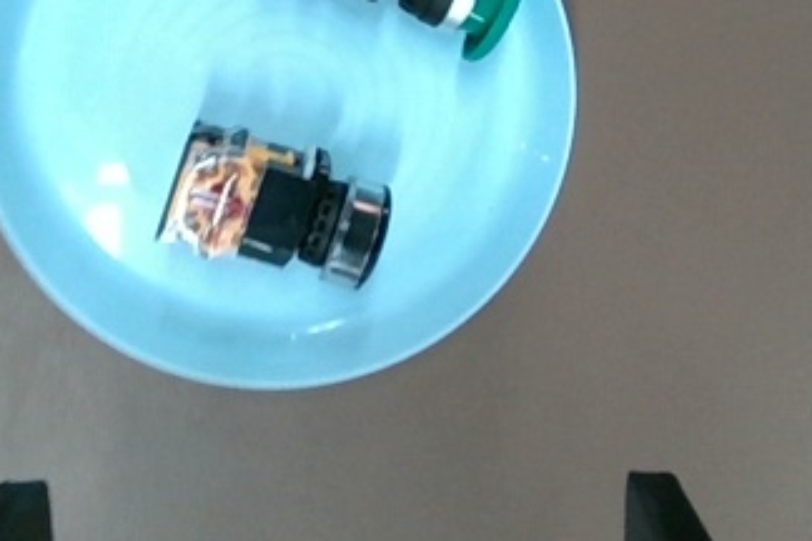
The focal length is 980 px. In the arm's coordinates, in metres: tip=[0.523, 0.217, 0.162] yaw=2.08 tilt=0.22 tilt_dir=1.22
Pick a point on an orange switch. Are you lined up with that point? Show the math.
Orange switch: at (281, 211)
Going straight down, the gripper lands at: (305, 223)
Gap right in the image ≈ -0.008 m
Gap up in the image ≈ 0.004 m
Image right, in the arm's axes = (cos(yaw), sin(yaw)) = (cos(2.08), sin(2.08)) = (-0.487, 0.873)
Image up, in the arm's axes = (-sin(yaw), cos(yaw)) = (-0.873, -0.487)
Move = gap right × image right + gap up × image up = -0.008 × (-0.487, 0.873) + 0.004 × (-0.873, -0.487) = (0.000, -0.009) m
Target = tip + move = (0.523, 0.217) + (0.000, -0.009) = (0.523, 0.208) m
Length of the move = √(0.000² + (-0.009)²) = 0.009 m
Lined up (within 0.02 m)? 0.009 < 0.02, so yes
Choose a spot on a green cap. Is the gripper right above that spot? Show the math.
Green cap: at (502, 3)
Going straight down, the gripper lands at: (305, 223)
Gap right in the image ≈ 0.061 m
Gap up in the image ≈ 0.064 m
Image right, in the arm's axes = (cos(yaw), sin(yaw)) = (cos(2.08), sin(2.08)) = (-0.487, 0.873)
Image up, in the arm's axes = (-sin(yaw), cos(yaw)) = (-0.873, -0.487)
Move = gap right × image right + gap up × image up = 0.061 × (-0.487, 0.873) + 0.064 × (-0.873, -0.487) = (-0.086, 0.022) m
Target = tip + move = (0.523, 0.217) + (-0.086, 0.022) = (0.437, 0.239) m
Length of the move = √((-0.086)² + 0.022²) = 0.089 m
Lined up (within 0.02 m)? 0.089 ≥ 0.02, so no
